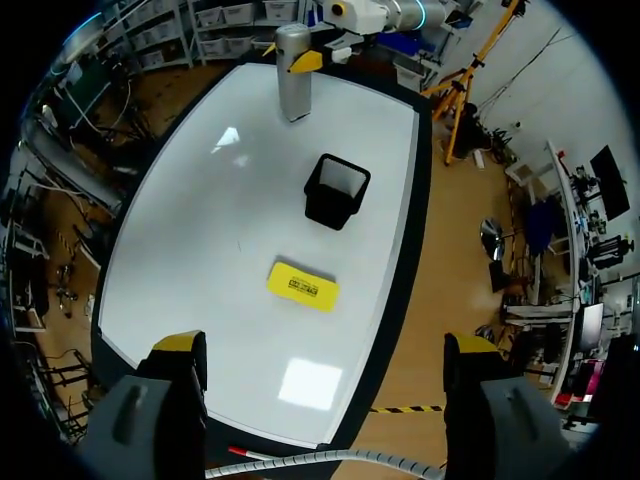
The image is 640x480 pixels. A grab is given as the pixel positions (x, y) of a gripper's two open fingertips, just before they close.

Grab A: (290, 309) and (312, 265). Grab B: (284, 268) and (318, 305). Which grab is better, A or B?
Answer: A

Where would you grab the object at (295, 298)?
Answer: [[295, 307], [310, 268]]

